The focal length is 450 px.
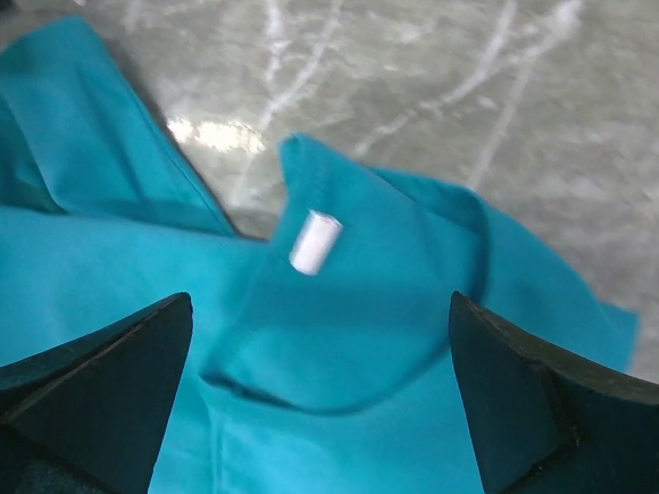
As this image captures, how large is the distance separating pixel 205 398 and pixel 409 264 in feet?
0.369

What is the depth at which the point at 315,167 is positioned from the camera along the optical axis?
7.40 inches

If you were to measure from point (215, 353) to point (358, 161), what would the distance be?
4.49 inches

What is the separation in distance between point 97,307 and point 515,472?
17.8 cm

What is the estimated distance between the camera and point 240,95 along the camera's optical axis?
0.217 meters

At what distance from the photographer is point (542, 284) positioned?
21.3 centimetres

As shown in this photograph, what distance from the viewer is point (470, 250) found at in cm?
20.9

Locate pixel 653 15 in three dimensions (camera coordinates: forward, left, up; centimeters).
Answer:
(21.5, -15.8, 11.3)

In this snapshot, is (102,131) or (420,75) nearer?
(102,131)

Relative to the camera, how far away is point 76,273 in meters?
0.194

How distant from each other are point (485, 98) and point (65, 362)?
0.683 feet

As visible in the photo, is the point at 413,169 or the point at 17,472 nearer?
the point at 17,472

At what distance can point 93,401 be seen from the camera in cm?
9.1

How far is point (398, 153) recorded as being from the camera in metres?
0.223

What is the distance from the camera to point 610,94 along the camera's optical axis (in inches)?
8.68

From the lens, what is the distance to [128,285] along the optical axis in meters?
0.196

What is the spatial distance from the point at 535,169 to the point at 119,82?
202 mm

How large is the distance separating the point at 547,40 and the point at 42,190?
253mm

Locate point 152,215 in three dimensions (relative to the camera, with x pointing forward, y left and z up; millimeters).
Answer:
(214, 84, 15)

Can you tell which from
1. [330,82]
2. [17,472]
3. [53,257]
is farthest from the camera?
[330,82]

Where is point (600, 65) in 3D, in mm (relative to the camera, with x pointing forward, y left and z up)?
(218, -134, 90)

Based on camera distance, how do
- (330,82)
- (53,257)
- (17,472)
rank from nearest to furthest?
(17,472), (53,257), (330,82)
